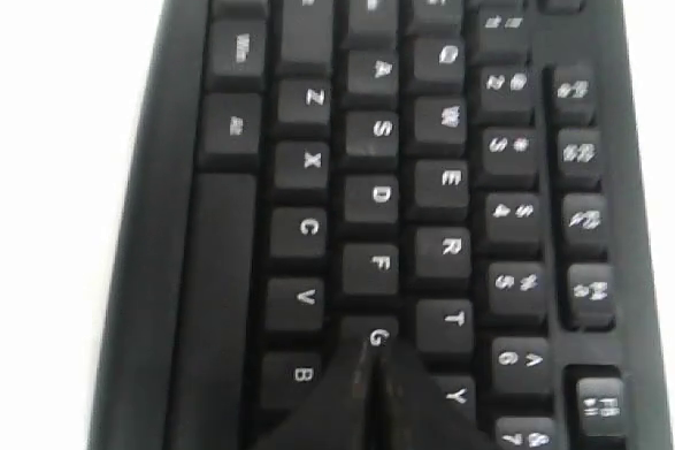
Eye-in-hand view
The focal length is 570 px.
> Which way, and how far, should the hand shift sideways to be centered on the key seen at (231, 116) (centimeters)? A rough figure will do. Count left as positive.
+4
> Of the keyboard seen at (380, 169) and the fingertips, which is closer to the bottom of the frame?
the fingertips
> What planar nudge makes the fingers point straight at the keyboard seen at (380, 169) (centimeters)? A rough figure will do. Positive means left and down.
(+0, -4)
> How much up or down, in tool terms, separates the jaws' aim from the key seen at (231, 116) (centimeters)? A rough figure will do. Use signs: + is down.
-5
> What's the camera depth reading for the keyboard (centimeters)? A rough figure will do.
15
